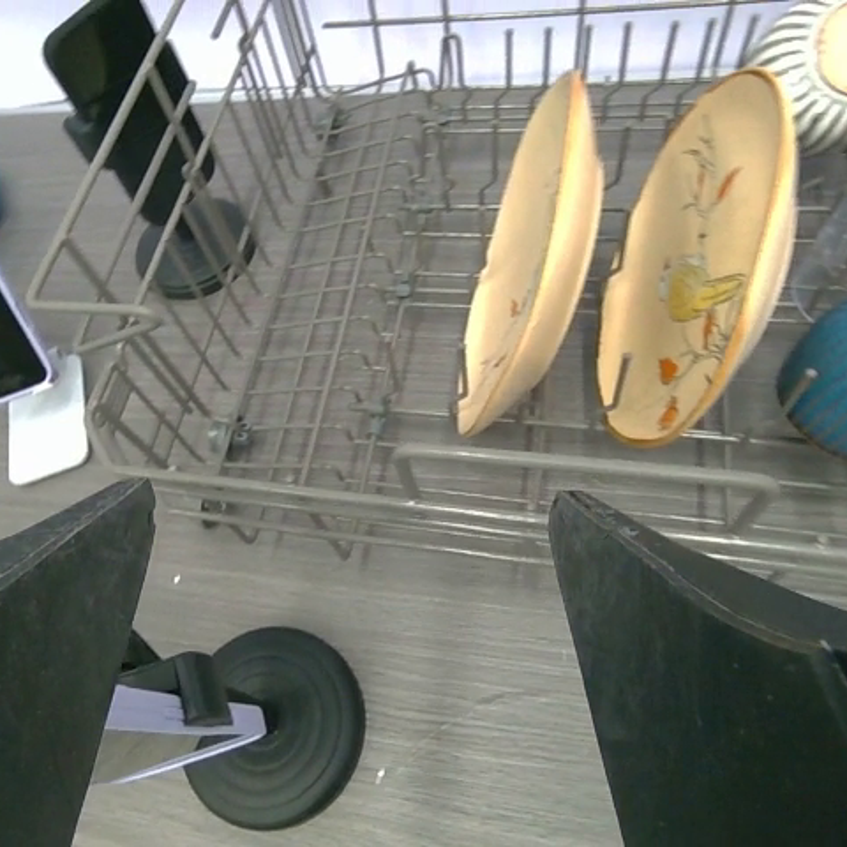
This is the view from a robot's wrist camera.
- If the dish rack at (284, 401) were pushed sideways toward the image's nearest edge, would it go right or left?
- left
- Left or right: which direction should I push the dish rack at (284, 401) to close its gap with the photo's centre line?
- right
